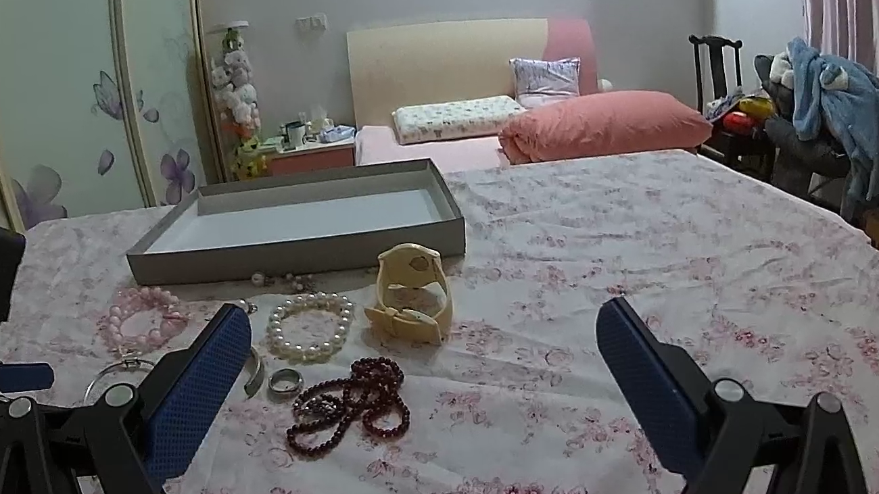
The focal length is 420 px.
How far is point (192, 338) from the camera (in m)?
0.262
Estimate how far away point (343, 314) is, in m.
0.281
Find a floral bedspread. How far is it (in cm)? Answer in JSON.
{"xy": [525, 488], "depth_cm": 14.5}
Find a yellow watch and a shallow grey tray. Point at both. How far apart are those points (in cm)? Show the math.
Yellow watch: at (408, 265), depth ≈ 30.4 cm
Shallow grey tray: at (325, 219), depth ≈ 46.1 cm
Gap in the image plane ≈ 10.2 cm
Depth gap = 46.1 − 30.4 = 15.7 cm
Distance = √(gap in the image plane² + depth gap²) = √(10.2² + 15.7²) = 18.7 cm
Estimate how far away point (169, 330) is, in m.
0.266
